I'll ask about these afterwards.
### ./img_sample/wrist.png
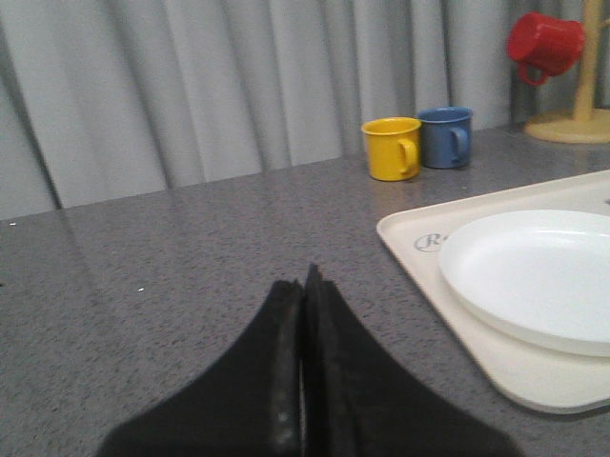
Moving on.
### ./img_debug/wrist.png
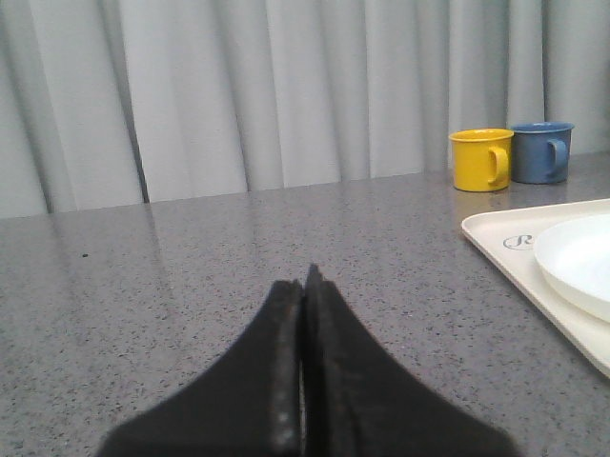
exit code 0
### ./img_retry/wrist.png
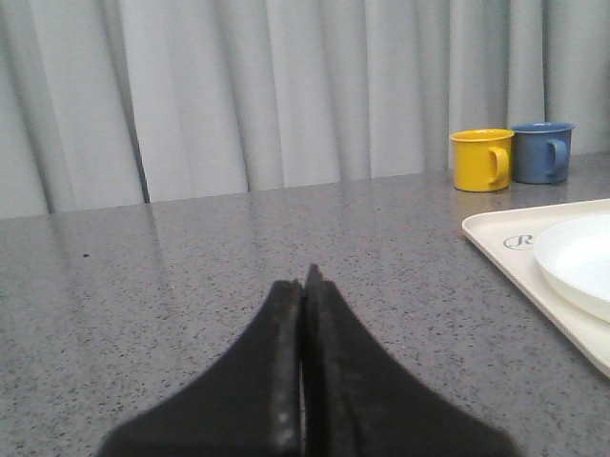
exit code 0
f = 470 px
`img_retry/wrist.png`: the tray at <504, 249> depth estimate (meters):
0.408
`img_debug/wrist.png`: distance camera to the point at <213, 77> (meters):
0.674
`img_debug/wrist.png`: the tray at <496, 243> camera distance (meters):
0.426
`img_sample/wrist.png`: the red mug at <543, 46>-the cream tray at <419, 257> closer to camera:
cream tray
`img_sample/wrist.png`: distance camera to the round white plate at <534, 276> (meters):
0.381
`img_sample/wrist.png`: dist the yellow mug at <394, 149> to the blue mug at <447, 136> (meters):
0.079
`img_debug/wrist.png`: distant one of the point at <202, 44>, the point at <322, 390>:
point at <202, 44>
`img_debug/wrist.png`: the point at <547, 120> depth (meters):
0.743
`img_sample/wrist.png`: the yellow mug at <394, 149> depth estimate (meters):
0.599
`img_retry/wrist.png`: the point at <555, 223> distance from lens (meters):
0.455
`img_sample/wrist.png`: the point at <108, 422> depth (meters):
0.304
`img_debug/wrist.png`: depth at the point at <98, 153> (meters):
0.699
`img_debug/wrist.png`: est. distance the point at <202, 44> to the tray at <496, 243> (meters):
0.474
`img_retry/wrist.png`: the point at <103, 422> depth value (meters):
0.257
